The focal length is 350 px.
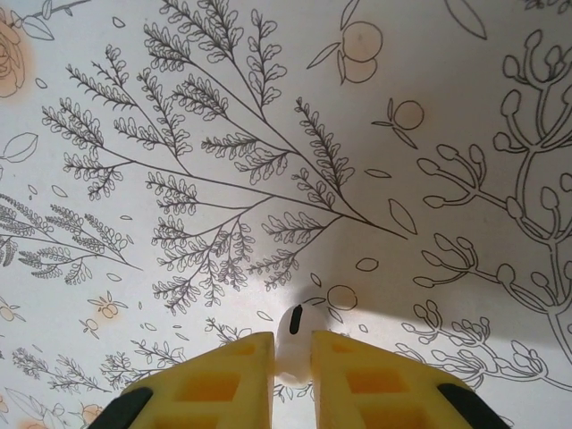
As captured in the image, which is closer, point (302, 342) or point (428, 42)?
point (428, 42)

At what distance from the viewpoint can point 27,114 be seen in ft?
0.391

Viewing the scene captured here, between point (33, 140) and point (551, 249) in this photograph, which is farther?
point (33, 140)

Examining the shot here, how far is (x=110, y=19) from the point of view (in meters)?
0.098

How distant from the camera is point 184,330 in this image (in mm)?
130

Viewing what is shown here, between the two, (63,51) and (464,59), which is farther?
(63,51)

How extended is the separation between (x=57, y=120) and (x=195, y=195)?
55 millimetres

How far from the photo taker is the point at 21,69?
0.114 meters

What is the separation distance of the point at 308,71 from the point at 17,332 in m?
0.181

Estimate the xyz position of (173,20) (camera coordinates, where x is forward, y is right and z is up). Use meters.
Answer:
(0.093, -0.031, 0.052)

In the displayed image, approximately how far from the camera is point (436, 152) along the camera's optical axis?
0.084 meters

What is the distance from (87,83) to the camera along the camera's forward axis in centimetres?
10.8

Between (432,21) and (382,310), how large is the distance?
0.075m

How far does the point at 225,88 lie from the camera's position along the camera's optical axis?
95 mm

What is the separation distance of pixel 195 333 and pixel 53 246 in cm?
6.7

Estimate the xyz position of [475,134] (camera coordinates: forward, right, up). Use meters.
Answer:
(0.080, 0.043, 0.018)

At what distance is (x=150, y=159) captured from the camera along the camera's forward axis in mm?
110

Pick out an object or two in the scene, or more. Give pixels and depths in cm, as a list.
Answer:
- whitish earbud [291,331]: 10.7 cm
